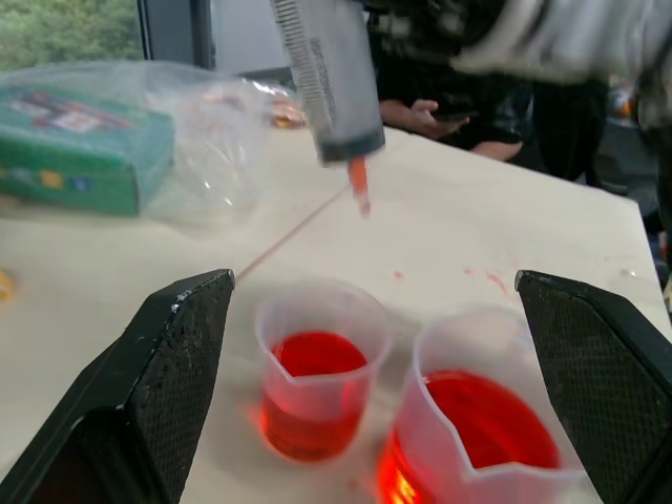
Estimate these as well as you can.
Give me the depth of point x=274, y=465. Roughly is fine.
24 centimetres
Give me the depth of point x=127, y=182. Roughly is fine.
40 centimetres
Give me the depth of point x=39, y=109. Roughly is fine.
42 centimetres
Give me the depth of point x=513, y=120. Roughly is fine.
99 centimetres
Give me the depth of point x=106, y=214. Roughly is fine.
42 centimetres
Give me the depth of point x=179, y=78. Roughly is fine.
50 centimetres
